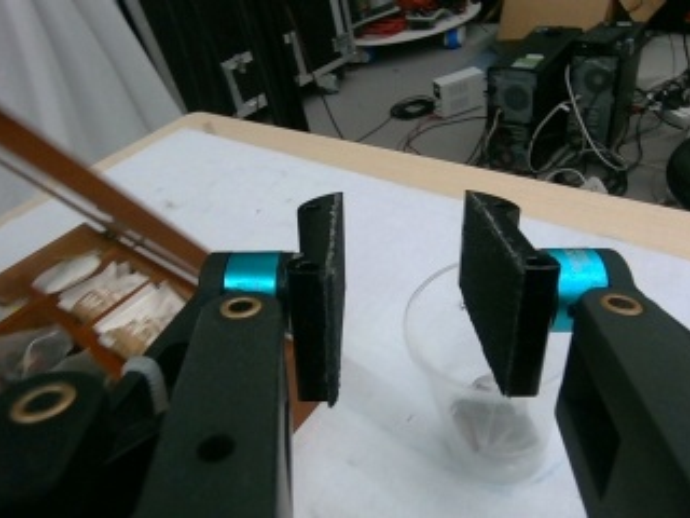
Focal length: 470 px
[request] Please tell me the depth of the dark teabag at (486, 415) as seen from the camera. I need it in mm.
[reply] about 173 mm
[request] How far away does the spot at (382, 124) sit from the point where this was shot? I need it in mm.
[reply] about 2077 mm
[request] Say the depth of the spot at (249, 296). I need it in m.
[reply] about 0.076 m
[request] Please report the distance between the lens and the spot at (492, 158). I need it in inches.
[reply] about 63.7 in
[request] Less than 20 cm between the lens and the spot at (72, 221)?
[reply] nope
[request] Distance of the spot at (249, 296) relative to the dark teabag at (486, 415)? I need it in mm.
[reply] about 130 mm
